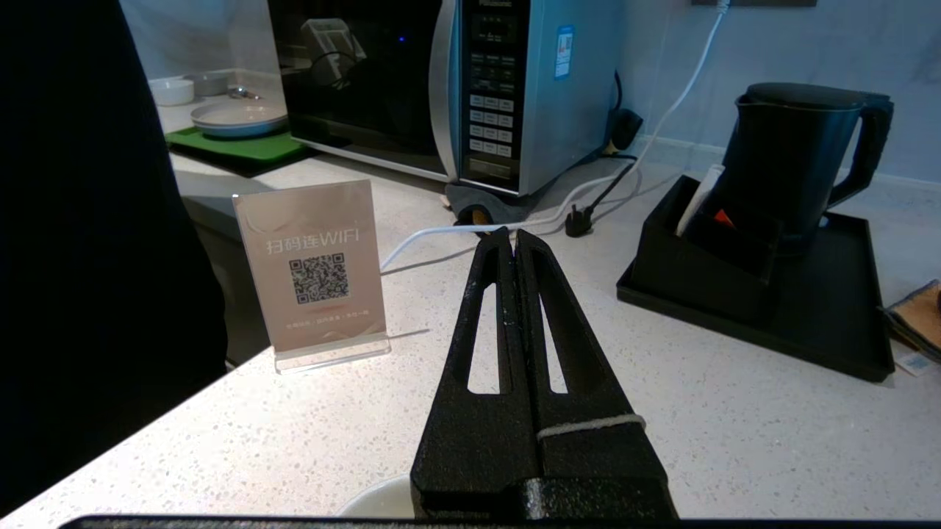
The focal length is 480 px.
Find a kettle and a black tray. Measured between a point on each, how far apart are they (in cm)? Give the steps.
Kettle: at (792, 134), depth ≈ 50.9 cm
Black tray: at (825, 325), depth ≈ 46.8 cm
Gap across the image ≈ 20.1 cm
Depth gap = 50.9 - 46.8 = 4.1 cm
Distance = √(gap across the image² + depth gap²) = √(20.1² + 4.1²) = 20.5 cm
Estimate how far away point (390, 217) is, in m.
0.666
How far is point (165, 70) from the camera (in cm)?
132.5
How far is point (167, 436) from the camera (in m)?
0.346
